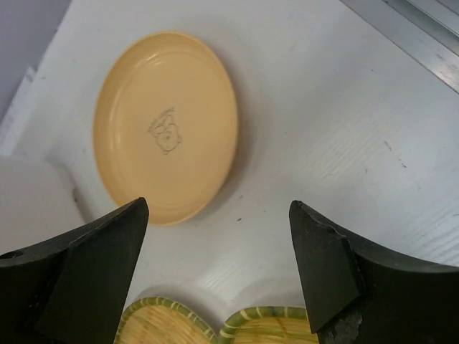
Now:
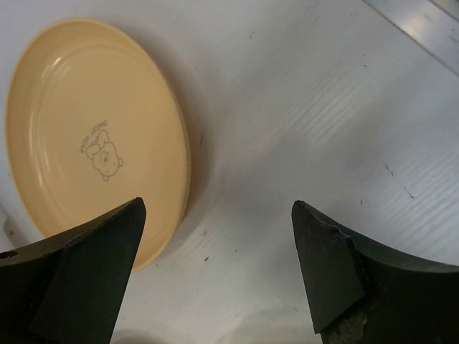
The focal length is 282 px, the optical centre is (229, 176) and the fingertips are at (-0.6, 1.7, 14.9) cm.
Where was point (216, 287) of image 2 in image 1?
[245, 244]
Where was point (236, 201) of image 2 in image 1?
[269, 172]
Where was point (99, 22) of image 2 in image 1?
[185, 35]
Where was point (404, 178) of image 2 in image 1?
[399, 153]
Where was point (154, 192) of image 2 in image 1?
[203, 165]
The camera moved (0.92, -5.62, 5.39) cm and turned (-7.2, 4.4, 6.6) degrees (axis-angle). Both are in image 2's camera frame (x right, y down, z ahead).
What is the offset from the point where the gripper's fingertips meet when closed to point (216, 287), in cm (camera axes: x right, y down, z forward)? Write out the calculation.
Same point in image 1: (245, 244)
Lens distortion: small
With the camera's turn undone = (245, 244) rotated by (7.2, -4.4, -6.6) degrees = (229, 206)
Disparity in y = 206 - 287 = -81 px
Pixels from centre = 206 - 176 = 30 px
Depth = (focal length × move down - pixels from centre × move ahead) / disparity = (282 × (-5.62) - 30 × 5.39) / (-81) = (-1584.84 - 161.7) / (-81) = -1746.54 / (-81) = 21.6 cm
Right of the camera = (x - centre x) × depth / focal length = (216 - 229) × 21.6 / 282 = -1.0 cm
Down from the camera = (y - centre y) × depth / focal length = (287 - 176) × 21.6 / 282 = 8.5 cm
Offset = (right, down, depth) - fingertips = (-1.0, 8.5, 21.6) - (-0.6, 1.7, 14.9) = (-0.4, 6.8, 6.7) cm
Between the fingers? no
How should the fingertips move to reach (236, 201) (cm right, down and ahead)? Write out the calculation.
Same point in image 1: (269, 172)
Lens distortion: small
With the camera's turn undone = (269, 172) rotated by (7.2, -4.4, -6.6) degrees = (245, 133)
Disparity in y = 133 - 201 = -68 px
Pixels from centre = 133 - 176 = -43 px
Depth = (focal length × move down - pixels from centre × move ahead) / disparity = (282 × (-5.62) - (-43) × 5.39) / (-68) = (-1584.84 - (-231.77)) / (-68) = -1353.07 / (-68) = 19.9 cm
Right of the camera = (x - centre x) × depth / focal length = (236 - 229) × 19.9 / 282 = 0.5 cm
Down from the camera = (y - centre y) × depth / focal length = (201 - 176) × 19.9 / 282 = 1.8 cm
Offset = (right, down, depth) - fingertips = (0.5, 1.8, 19.9) - (-0.6, 1.7, 14.9) = (1.1, 0.1, 5.0) cm
Between the fingers? no
